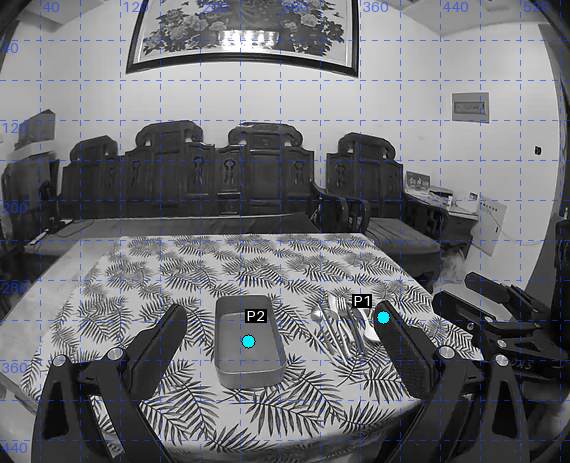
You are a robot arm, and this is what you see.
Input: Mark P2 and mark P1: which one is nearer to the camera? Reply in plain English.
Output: Going with mark P1.
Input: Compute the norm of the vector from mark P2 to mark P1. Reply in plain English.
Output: About 0.402 m.
